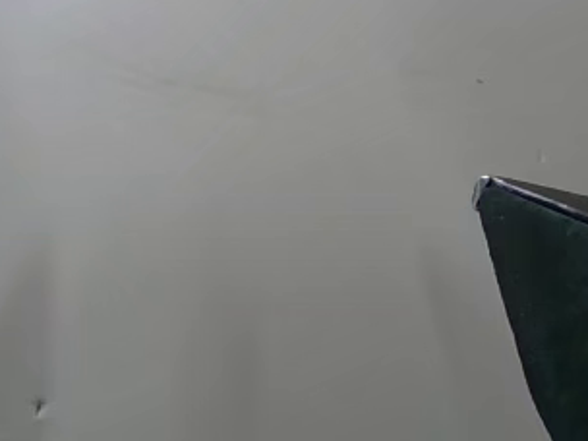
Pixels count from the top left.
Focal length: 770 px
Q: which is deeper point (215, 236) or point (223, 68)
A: Point (223, 68)
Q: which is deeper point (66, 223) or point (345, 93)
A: Point (345, 93)
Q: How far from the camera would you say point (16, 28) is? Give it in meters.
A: 0.158 meters
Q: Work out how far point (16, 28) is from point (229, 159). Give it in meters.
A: 0.059 meters
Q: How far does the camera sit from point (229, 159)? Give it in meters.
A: 0.144 meters
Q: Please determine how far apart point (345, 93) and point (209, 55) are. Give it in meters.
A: 0.030 meters
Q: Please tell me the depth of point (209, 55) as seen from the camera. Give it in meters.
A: 0.162 meters
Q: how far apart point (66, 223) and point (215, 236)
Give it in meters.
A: 0.026 meters
